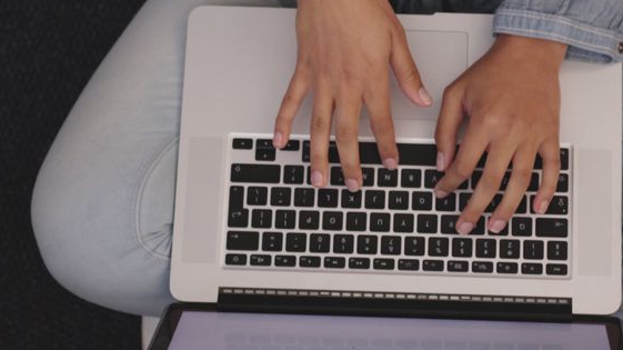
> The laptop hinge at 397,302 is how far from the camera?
About 98.0 cm.
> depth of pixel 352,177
About 96.2 cm.
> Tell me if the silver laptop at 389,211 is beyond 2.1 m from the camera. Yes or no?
No.
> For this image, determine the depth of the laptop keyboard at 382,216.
About 99.2 cm.
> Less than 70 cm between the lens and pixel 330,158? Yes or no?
No.
